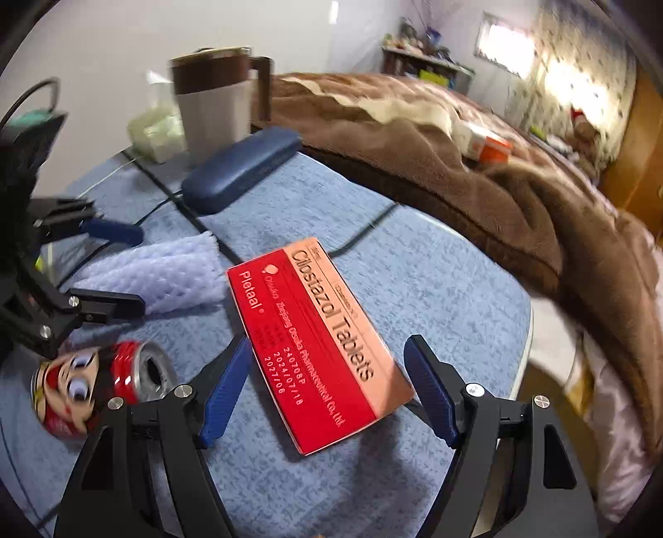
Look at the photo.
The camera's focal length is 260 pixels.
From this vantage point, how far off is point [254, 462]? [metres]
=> The camera is separated from point [254, 462] by 0.100 metres.
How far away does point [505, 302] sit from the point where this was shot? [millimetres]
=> The camera sees point [505, 302] at a depth of 172 millimetres.
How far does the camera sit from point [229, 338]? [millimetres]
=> From where the picture was taken, point [229, 338] is about 141 millimetres away.
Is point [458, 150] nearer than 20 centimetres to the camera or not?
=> Nope
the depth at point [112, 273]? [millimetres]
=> Along the camera's viewing axis, point [112, 273] is 120 millimetres out.
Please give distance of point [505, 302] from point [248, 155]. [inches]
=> distance from point [505, 302] to point [248, 155] is roughly 10.7 inches
